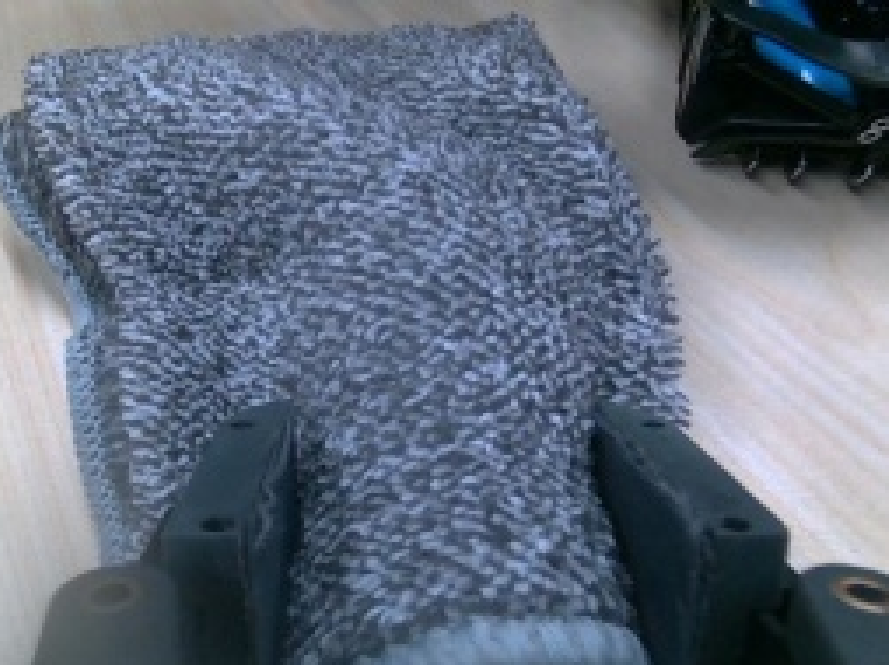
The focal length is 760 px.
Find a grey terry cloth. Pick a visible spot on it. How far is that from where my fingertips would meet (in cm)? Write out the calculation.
Where the fingertips would meet: pixel (433, 463), depth ~ 11.2 cm
Grey terry cloth: pixel (330, 218), depth ~ 11.3 cm
Forward = object depth - fingertip depth = 11.3 - 11.2 = 0.1 cm
Right of the fingertips ~ -1.5 cm
Down from the fingertips ~ -3.6 cm
Total distance = sqrt(forward**2 + right**2 + down**2) = sqrt(0.1**2 + (-1.5)**2 + (-3.6)**2) = 3.9 cm
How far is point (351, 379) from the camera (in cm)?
9.5
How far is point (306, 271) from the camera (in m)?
0.109
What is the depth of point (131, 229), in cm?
11.8
